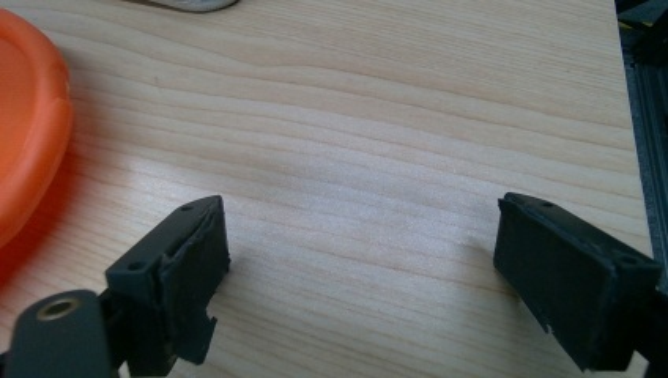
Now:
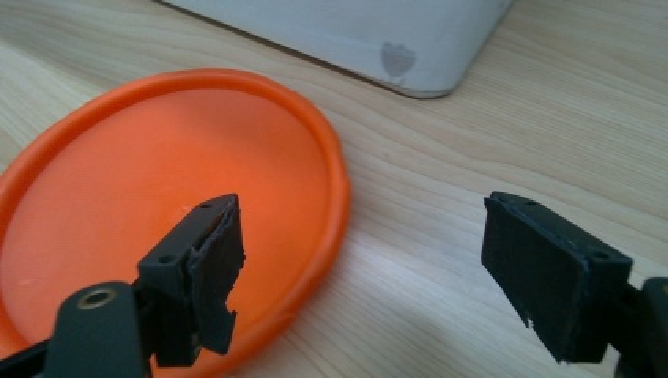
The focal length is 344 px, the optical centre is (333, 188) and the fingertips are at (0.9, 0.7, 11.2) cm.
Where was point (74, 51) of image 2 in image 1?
out of view
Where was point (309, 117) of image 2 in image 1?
[20, 39]
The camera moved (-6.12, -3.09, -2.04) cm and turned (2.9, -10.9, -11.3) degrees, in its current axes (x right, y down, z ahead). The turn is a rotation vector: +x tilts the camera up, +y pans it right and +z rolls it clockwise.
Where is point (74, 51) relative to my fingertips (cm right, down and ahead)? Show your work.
Match in image 1: out of view, so can't triangulate
Depth ≈ 23.3 cm
Right of the camera ≈ -17.7 cm
Down from the camera ≈ -9.4 cm
From the fingertips = (right, down, depth) - fingertips = (-17.7, -9.4, 23.3) - (0.9, 0.7, 11.2) = (-18.6, -10.1, 12.1) cm
Between the fingers? no
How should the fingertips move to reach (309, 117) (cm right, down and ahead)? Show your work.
Match in image 1: (20, 39)
Lens distortion: small
Corrected for the turn = (20, 39) rotated by (-2.9, 10.9, 11.3) degrees = (155, 33)
Shift in x = 155 - 309 = -154 px
Pixels from centre = 155 - 333 = -178 px
Depth = (focal length · move right - pixels from centre · move ahead) / shift = (344 · (-6.12) - (-178) · (-2.04)) / (-154) = (-2105.28 - 363.12) / (-154) = -2468.4 / (-154) = 16.0 cm
Right of the camera = (x - centre x) · depth / focal length = (309 - 333) · 16.0 / 344 = -1.1 cm
Down from the camera = (y - centre y) · depth / focal length = (117 - 188) · 16.0 / 344 = -3.3 cm
From the fingertips = (right, down, depth) - fingertips = (-1.1, -3.3, 16.0) - (0.9, 0.7, 11.2) = (-2.0, -4.0, 4.8) cm
Between the fingers? no
